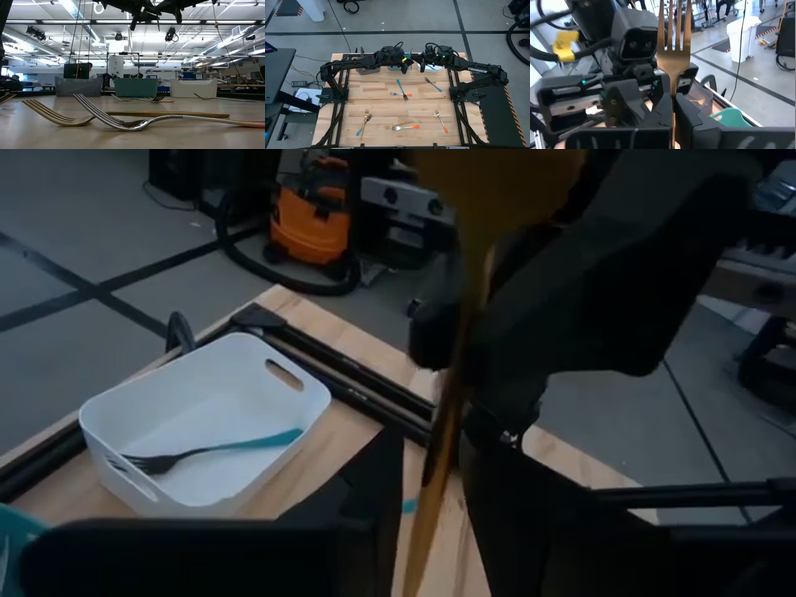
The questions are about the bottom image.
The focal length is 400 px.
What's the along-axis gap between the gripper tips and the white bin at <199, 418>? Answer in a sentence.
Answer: The along-axis distance from the fingertips to the white bin at <199, 418> works out to 0.304 metres.
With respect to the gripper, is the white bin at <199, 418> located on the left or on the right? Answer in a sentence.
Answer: The side of the gripper that the white bin at <199, 418> is on is the left.
